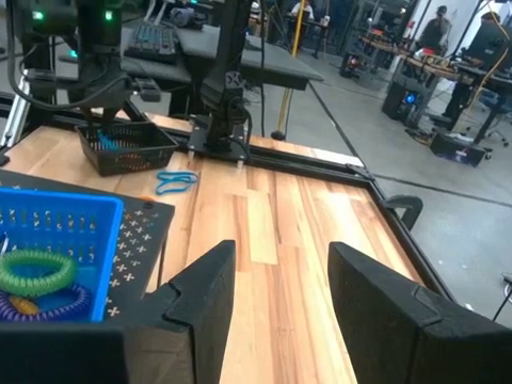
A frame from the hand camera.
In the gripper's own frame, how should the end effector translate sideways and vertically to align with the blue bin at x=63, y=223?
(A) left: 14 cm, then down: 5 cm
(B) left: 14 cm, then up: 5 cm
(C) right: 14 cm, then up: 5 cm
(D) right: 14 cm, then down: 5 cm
(A) left: 14 cm, then down: 5 cm
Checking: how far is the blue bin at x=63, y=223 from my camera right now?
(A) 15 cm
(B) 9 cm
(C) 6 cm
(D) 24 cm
(D) 24 cm
